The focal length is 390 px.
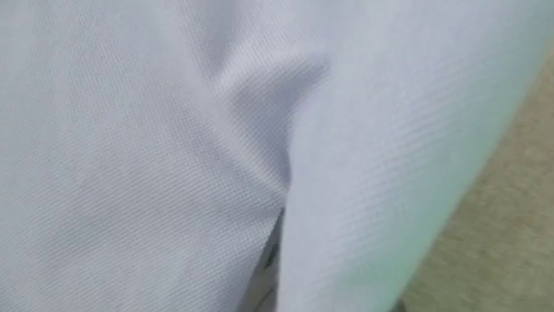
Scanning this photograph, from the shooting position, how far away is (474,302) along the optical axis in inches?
4.21

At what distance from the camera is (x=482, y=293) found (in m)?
0.107

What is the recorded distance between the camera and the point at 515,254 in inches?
4.19

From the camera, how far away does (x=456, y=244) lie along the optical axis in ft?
0.365

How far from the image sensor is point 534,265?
105 millimetres

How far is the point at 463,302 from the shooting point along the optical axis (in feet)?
0.354

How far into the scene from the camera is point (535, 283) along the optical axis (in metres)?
0.104

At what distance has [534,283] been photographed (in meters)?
0.104

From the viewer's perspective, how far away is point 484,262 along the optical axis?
10.8cm
